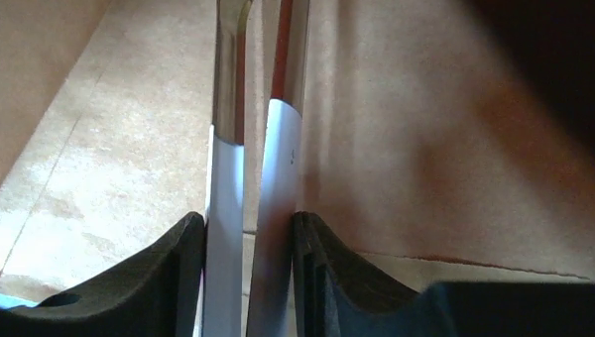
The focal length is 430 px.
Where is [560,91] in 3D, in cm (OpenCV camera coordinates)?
(10.9, -3.2, 18.3)

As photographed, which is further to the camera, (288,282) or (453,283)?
(288,282)

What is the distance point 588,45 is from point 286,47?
0.123 m

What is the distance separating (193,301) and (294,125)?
0.227ft

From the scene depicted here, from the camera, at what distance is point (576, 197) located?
0.582 ft

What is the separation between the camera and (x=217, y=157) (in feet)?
0.475

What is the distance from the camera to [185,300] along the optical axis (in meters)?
0.108

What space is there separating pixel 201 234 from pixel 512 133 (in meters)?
0.139

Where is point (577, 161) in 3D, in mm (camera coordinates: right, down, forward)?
(113, -3, 179)

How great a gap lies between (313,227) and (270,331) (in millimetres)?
37

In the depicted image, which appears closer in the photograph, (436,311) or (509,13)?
(436,311)

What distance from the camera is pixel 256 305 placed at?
0.133 metres

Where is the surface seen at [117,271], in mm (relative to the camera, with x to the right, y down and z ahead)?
(-38, 22, 89)

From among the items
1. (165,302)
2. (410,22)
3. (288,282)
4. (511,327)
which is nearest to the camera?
(511,327)

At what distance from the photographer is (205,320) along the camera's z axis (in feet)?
0.418

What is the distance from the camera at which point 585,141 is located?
178 mm

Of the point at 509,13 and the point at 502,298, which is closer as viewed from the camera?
the point at 502,298

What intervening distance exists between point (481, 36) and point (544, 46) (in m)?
0.026

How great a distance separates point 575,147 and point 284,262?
130mm

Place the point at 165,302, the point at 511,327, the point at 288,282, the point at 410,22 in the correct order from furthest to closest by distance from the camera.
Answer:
the point at 410,22 → the point at 288,282 → the point at 165,302 → the point at 511,327

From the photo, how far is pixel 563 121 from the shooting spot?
182 millimetres

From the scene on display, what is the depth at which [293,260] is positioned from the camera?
0.144 metres

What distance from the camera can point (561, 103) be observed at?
18.2 centimetres
